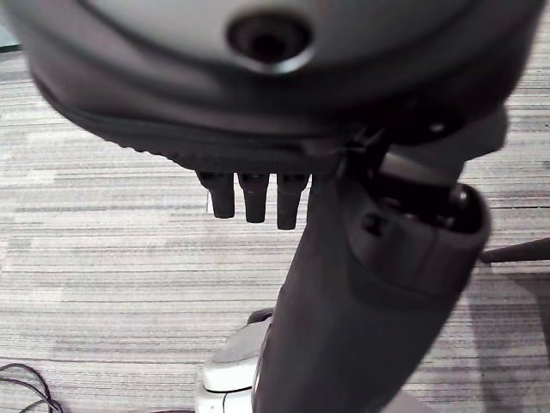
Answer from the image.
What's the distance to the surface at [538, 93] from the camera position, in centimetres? 67.3 cm
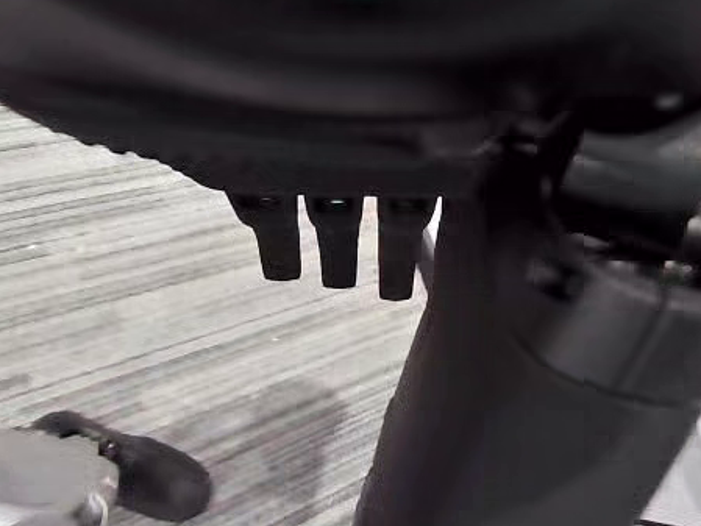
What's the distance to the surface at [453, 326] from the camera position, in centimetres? 8.1 cm
